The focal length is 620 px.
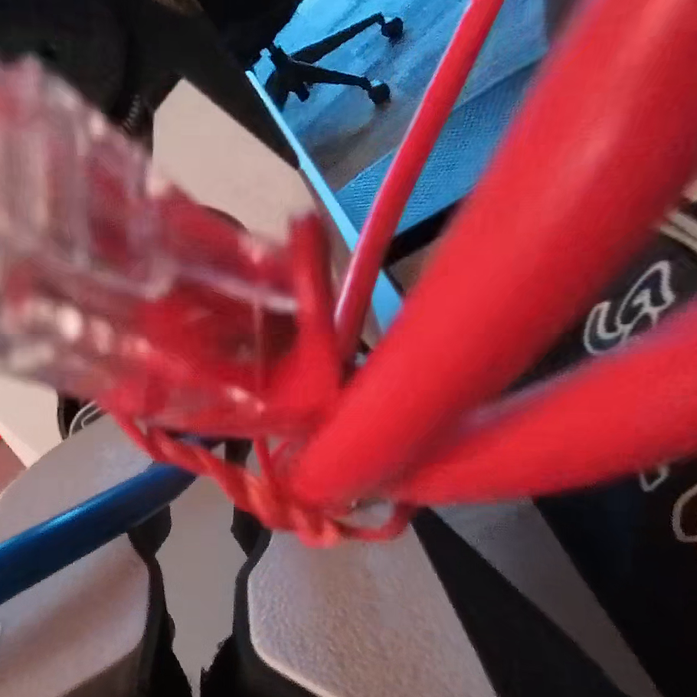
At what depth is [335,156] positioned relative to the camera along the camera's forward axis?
2104 millimetres

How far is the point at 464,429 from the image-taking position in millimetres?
54

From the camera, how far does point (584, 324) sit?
222 mm

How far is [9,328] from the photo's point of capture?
0.175 feet

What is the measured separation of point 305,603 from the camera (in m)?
0.07

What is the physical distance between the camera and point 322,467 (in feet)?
0.20

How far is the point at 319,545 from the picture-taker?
3.35 inches
